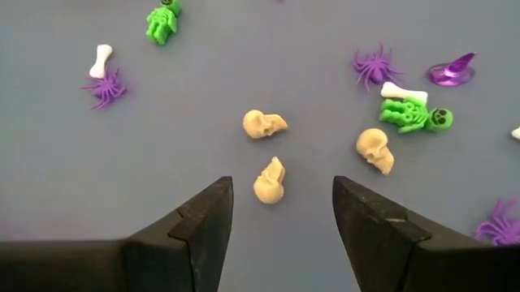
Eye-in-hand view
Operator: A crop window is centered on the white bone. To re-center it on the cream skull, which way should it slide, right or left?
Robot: left
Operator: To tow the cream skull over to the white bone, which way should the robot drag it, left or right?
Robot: right
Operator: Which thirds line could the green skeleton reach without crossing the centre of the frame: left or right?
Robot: right
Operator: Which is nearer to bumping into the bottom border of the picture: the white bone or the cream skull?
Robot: the cream skull
